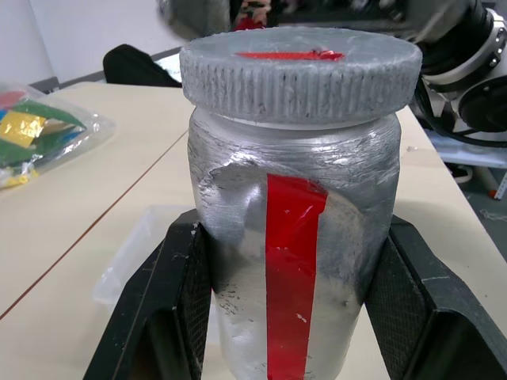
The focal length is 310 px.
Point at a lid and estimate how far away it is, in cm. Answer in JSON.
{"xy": [302, 71], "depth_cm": 5.2}
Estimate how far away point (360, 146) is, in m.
0.06
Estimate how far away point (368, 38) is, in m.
0.07
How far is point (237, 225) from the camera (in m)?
0.07
